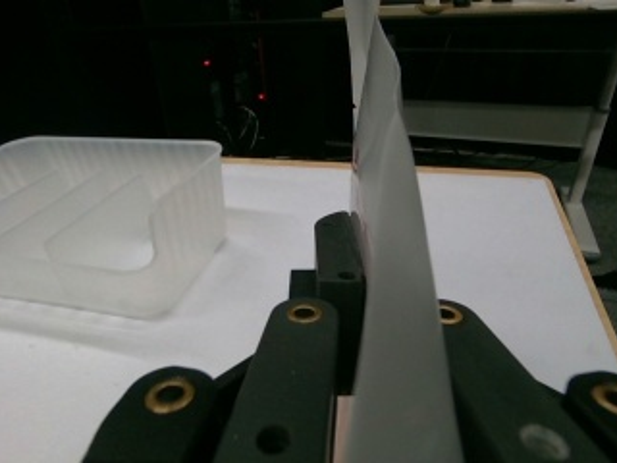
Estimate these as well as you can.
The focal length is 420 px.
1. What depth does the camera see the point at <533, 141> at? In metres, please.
About 1.602 m.
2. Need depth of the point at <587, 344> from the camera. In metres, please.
Roughly 0.272 m from the viewpoint.
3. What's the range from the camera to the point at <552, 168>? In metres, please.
Roughly 1.795 m from the viewpoint.
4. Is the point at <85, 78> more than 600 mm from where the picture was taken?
Yes
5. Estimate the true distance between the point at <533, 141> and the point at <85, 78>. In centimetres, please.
roughly 168.2 cm
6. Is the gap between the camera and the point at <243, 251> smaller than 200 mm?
No
